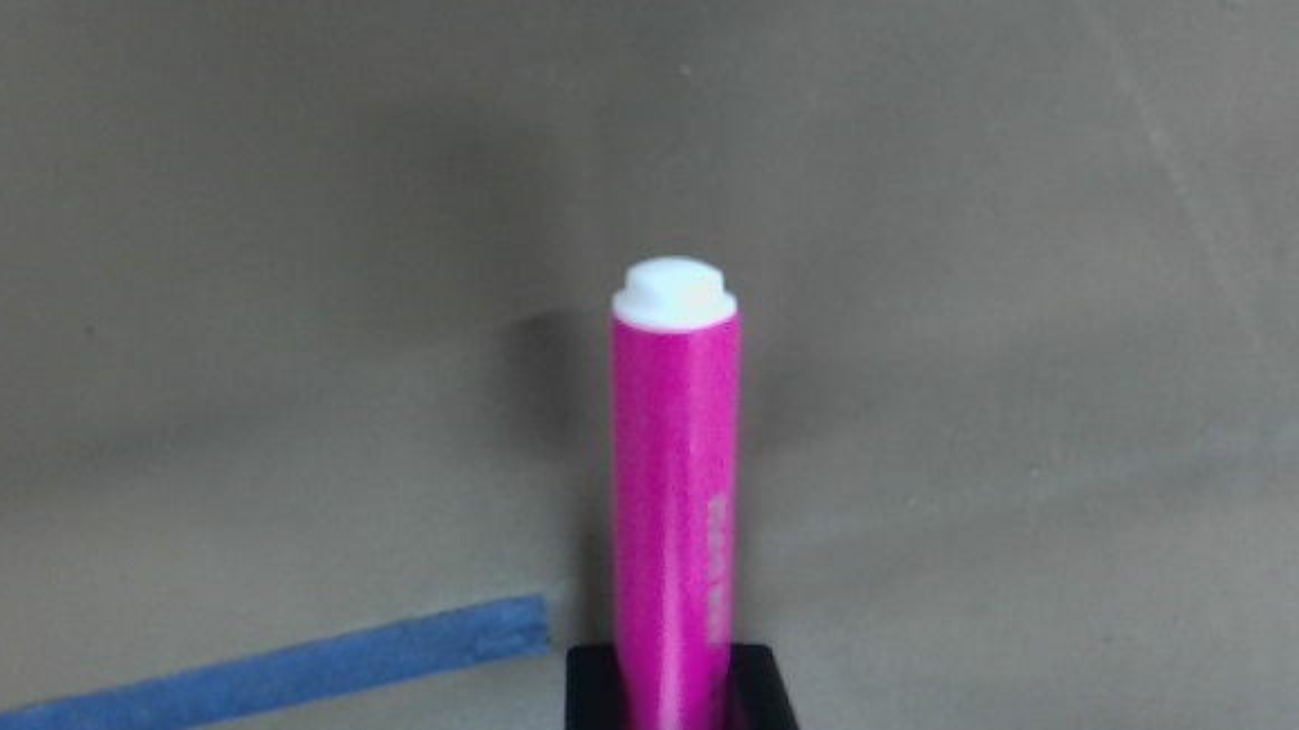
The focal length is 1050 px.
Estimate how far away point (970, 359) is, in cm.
15.1
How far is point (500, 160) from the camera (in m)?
0.14
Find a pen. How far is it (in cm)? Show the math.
Pixel: (675, 310)
Edge pixels: (617, 564), (731, 564)
Size in the image = 731 − 617 = 114 px
Real size ≈ 1.5 cm
Distance = focal length × real size / size in the image = 1050 × 1.5 / 114 = 13.8 cm
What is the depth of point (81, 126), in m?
0.13
